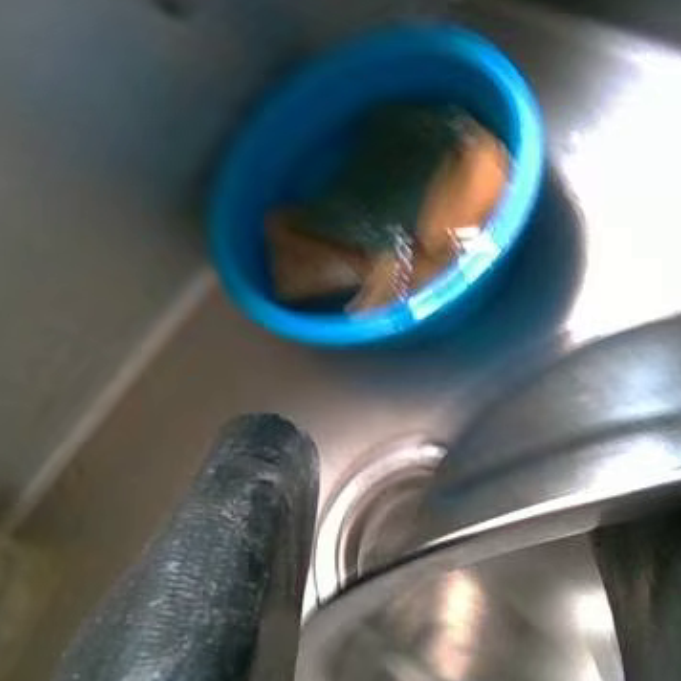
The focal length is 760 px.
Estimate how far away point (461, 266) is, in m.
0.314
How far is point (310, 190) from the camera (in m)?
0.386
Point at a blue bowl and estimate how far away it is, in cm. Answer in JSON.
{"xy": [291, 148], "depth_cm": 38.1}
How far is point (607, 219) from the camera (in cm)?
34.2
